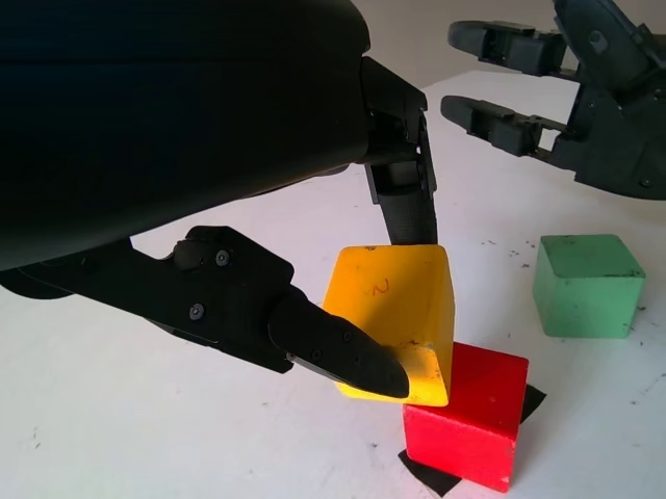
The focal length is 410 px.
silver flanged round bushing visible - no
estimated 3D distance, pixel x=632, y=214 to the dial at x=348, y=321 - dial not found
pixel x=325, y=401 distance from viewpoint - 24.9 cm
red block pixel - x=469, y=416
